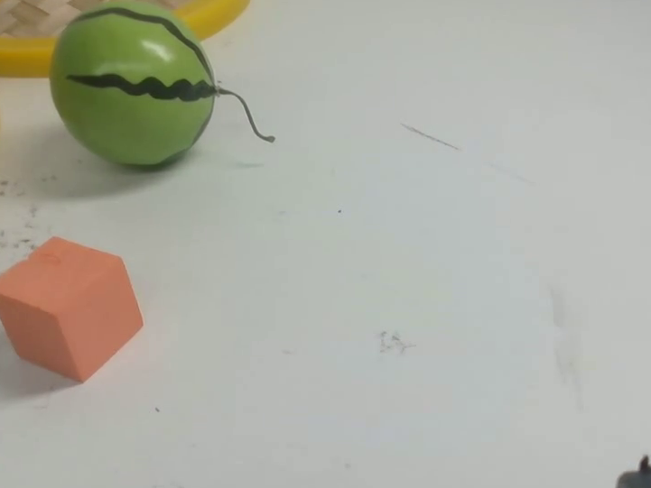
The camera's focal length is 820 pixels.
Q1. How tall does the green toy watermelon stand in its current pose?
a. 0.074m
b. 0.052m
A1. a

